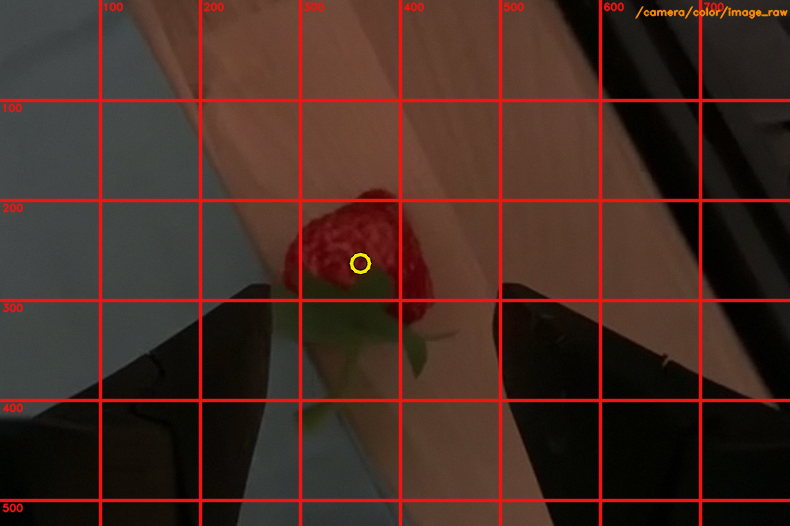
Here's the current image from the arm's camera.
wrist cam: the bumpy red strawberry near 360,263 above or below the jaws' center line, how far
Up 1.0 cm.
